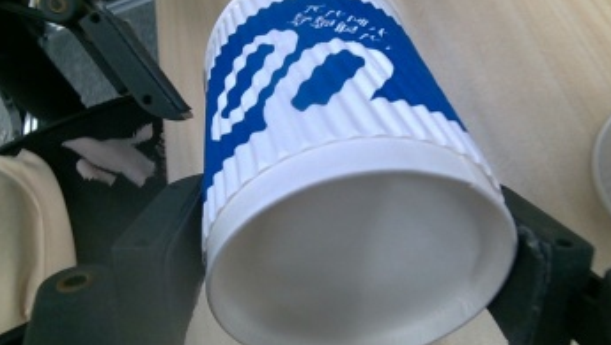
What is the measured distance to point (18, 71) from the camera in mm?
366

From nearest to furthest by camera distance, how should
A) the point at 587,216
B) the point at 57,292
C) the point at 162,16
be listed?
the point at 57,292
the point at 587,216
the point at 162,16

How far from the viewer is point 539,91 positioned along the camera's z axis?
17.4cm

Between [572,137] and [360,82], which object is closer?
[360,82]

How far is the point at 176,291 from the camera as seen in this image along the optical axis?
0.068m

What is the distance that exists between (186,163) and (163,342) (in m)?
0.140

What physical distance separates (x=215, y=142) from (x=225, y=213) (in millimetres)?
18

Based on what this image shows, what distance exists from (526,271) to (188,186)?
0.072 metres

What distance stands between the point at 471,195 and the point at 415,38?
0.151 metres

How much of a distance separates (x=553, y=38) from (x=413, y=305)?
165 mm

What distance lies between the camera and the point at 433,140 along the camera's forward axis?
0.210 ft

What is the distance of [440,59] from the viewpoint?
0.189 metres

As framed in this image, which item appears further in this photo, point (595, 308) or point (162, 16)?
point (162, 16)

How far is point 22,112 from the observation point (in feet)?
3.191

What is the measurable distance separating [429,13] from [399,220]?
166 mm

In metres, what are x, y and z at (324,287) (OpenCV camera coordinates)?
(0.004, 0.023, 0.076)

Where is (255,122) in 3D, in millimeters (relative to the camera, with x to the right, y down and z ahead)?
(-9, -9, 70)

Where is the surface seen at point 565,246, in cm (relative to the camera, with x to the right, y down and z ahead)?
(4.7, 1.4, 7.0)

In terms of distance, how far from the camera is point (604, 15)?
0.181 metres

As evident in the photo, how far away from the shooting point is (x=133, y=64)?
11.3 cm

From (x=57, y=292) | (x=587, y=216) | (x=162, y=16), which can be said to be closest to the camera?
(x=57, y=292)

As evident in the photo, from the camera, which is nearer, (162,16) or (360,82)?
(360,82)

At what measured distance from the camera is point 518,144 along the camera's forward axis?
0.167 metres
